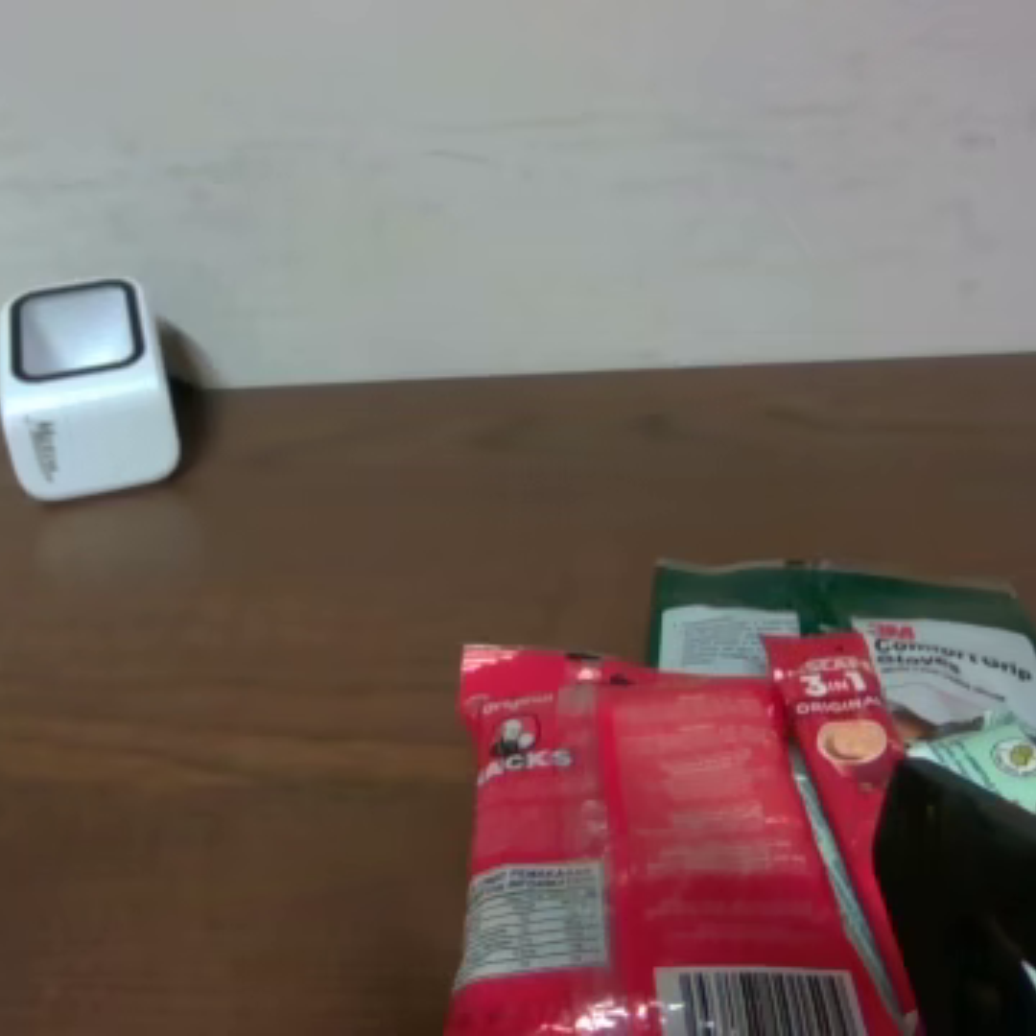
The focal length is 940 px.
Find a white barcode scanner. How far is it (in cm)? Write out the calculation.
Position in the image: (87, 401)
Opposite edges: (1, 403), (165, 373)
Span in pixels = sqrt((165 - 1)^2 + (403 - 373)^2) = 167 px
Physical span: about 8.5 cm
Depth = focal length * physical span / span in pixels = 940 * 8.5 / 167 = 47.8 cm
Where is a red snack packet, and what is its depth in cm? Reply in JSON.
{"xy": [830, 686], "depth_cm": 27.9}
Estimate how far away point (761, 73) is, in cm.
50.0
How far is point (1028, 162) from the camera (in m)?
0.511
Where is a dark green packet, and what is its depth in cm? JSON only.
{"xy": [956, 646], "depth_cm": 33.2}
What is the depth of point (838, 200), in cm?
53.0
